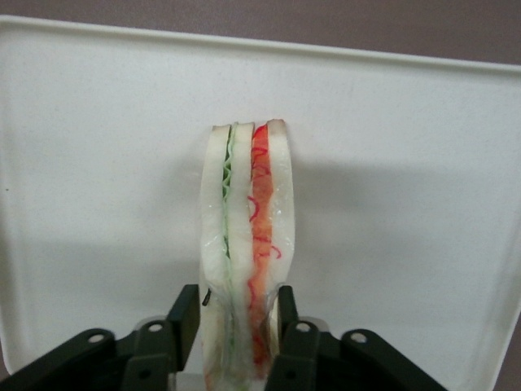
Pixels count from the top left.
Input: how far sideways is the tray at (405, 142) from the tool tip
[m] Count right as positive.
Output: 0.106
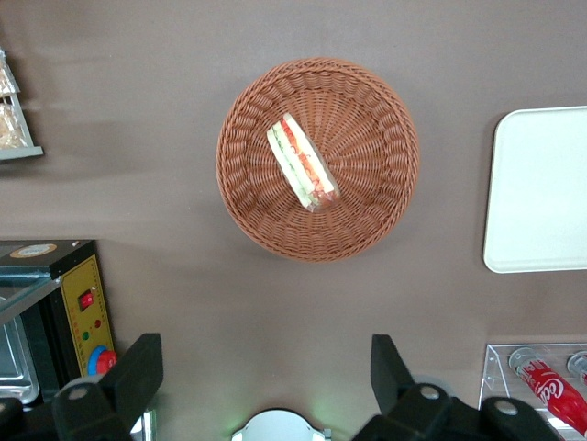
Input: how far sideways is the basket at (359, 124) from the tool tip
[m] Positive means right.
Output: 0.111
